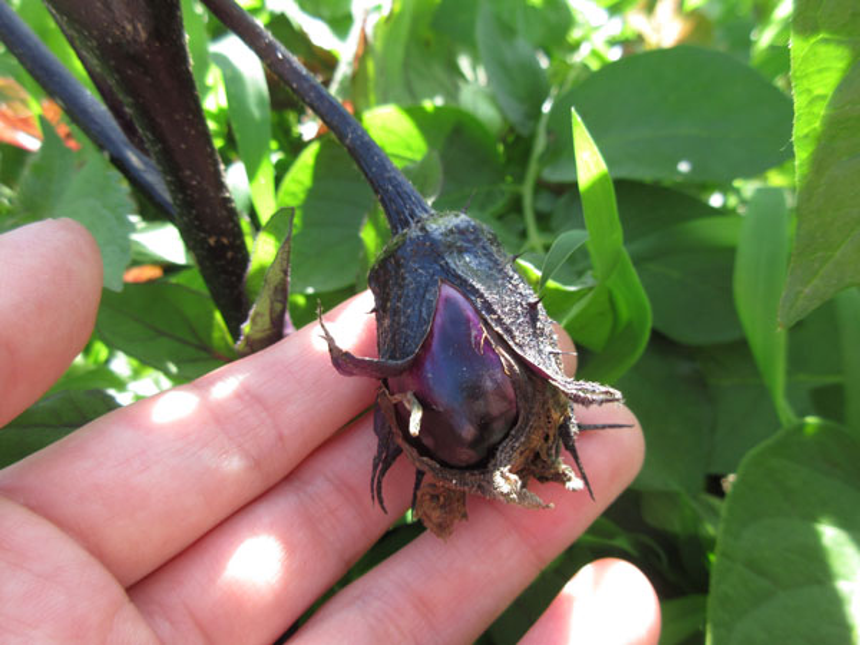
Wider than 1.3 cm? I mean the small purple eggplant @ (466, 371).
Yep.
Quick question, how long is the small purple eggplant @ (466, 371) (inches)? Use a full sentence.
End to end, the small purple eggplant @ (466, 371) spans about 1.9 in.
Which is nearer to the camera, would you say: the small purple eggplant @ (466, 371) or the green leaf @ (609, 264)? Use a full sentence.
The small purple eggplant @ (466, 371) and the green leaf @ (609, 264) differ in depth, and the closer of them is the small purple eggplant.
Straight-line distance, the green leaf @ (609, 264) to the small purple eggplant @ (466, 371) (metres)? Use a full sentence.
A straight line from the green leaf @ (609, 264) to the small purple eggplant @ (466, 371) would be 0.045 m long.
